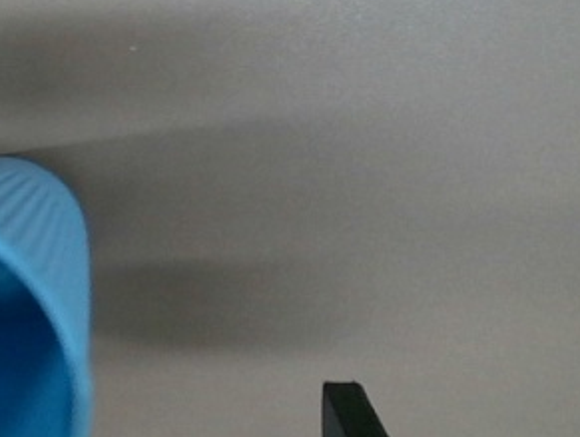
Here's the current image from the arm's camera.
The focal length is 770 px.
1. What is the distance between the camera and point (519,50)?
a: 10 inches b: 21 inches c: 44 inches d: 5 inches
a
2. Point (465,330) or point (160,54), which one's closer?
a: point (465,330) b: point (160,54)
b
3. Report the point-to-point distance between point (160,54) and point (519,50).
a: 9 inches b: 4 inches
b
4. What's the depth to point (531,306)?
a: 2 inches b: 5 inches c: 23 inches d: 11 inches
d
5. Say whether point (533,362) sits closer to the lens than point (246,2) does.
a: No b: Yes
a
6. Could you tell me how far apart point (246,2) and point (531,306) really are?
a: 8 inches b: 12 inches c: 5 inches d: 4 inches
c
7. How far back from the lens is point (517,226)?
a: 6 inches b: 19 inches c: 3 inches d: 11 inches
d
